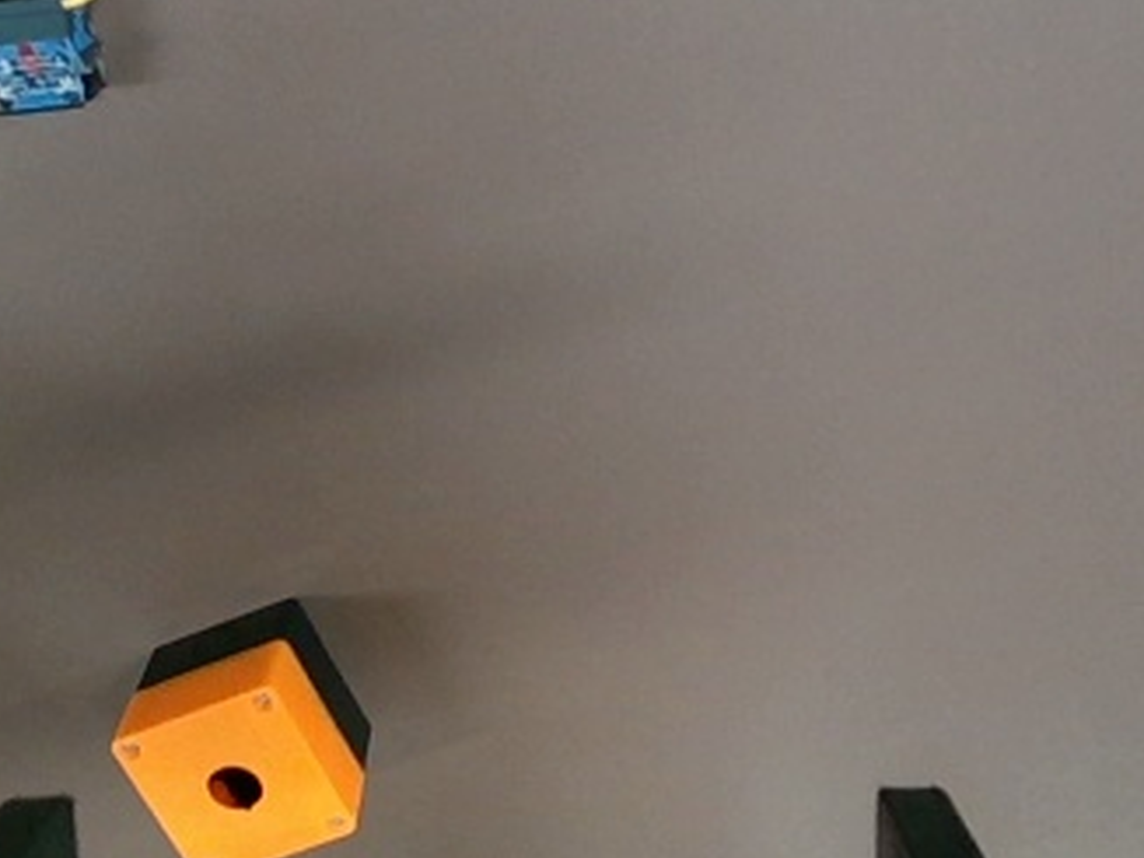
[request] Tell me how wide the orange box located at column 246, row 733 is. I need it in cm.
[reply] Somewhere near 9.2cm.
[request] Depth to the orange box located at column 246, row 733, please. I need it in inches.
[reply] Around 20.9in.
